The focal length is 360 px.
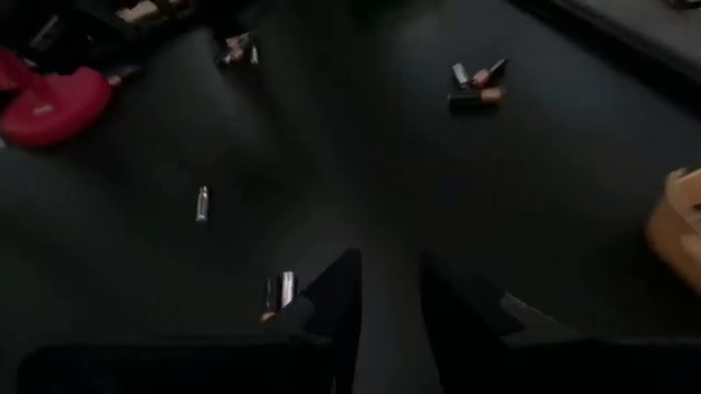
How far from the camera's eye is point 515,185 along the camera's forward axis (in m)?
0.31

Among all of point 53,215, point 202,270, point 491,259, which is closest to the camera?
point 491,259

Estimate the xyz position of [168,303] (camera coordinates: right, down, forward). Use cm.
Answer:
(-16.6, 9.4, 31.6)

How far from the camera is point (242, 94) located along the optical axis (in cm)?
45.9

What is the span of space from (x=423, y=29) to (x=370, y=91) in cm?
12.5

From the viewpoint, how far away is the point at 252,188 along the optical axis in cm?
36.9

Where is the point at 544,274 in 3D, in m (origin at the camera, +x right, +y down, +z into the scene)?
(0.143, 0.056, 0.264)

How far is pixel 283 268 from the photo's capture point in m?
0.31

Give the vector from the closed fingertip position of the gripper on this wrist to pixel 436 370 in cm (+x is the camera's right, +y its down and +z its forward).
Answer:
(4.7, 10.0, 13.6)

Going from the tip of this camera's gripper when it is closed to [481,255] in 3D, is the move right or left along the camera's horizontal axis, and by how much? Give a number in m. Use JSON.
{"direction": "right", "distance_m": 0.091}

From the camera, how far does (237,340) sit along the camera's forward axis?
35 mm

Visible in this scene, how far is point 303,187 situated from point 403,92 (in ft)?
0.52

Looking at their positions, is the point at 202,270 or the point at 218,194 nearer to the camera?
the point at 202,270

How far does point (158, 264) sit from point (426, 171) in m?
0.27

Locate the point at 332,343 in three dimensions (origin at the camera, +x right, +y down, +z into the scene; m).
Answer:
(-0.003, 0.023, 0.056)

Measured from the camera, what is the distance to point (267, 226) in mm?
340

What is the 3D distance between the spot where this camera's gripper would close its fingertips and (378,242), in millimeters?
199

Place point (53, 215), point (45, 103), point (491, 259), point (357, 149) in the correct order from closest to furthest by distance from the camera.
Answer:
point (491, 259) → point (357, 149) → point (53, 215) → point (45, 103)

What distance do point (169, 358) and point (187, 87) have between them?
53.3 centimetres

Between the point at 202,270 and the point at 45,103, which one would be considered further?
the point at 45,103

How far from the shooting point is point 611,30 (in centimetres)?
36.2

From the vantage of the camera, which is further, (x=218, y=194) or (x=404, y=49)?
(x=404, y=49)

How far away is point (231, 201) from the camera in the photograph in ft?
1.20

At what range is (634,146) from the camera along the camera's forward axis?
1.001ft

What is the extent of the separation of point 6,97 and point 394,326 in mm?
669

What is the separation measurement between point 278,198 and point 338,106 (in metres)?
0.13

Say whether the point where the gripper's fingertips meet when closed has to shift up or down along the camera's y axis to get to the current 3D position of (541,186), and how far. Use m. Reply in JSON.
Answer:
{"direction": "up", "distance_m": 0.029}
